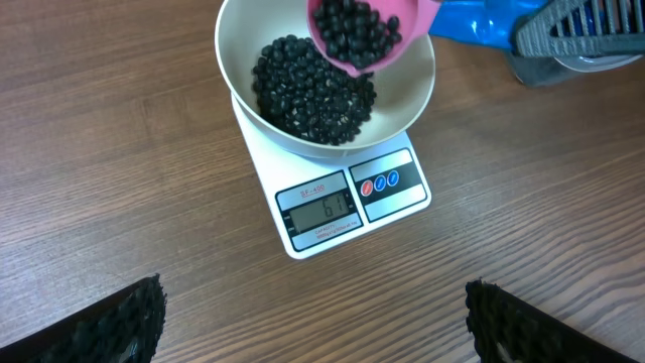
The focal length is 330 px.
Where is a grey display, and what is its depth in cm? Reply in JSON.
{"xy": [328, 208], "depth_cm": 29.4}
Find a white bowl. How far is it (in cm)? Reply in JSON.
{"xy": [254, 21], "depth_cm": 26.9}
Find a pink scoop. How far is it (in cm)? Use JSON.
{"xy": [413, 18], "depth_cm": 19.2}
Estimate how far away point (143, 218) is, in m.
0.281
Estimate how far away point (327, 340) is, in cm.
28.3
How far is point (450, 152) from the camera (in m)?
0.359
